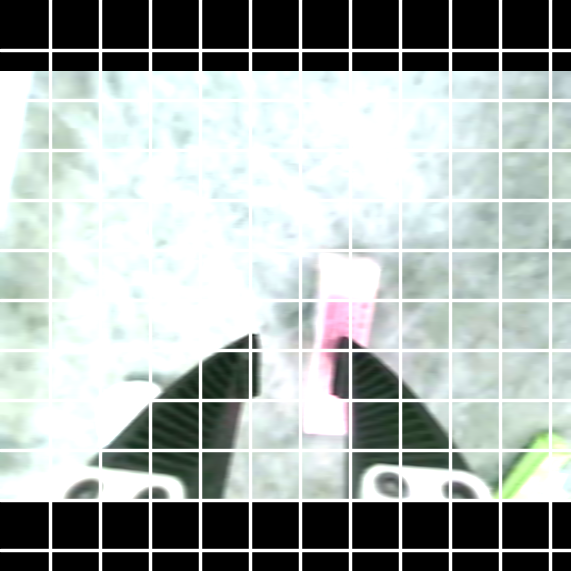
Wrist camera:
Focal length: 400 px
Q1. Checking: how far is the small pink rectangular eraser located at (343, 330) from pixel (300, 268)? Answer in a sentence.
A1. Pixel (300, 268) lies at a distance from the small pink rectangular eraser located at (343, 330) of about 0.024 meters.

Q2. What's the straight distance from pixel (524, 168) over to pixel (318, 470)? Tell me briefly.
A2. Going straight from pixel (524, 168) to pixel (318, 470) covers 0.128 meters.

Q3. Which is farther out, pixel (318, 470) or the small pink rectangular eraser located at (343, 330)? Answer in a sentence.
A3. Looking at pixel (318, 470) and the small pink rectangular eraser located at (343, 330), the one further back is pixel (318, 470).

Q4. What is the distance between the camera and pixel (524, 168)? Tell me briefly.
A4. Pixel (524, 168) lies at roughly 0.122 meters from the camera.

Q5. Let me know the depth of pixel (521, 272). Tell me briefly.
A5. The depth of pixel (521, 272) is 0.133 meters.

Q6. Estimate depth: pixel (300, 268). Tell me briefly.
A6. The photo places pixel (300, 268) at a depth of 0.130 meters.

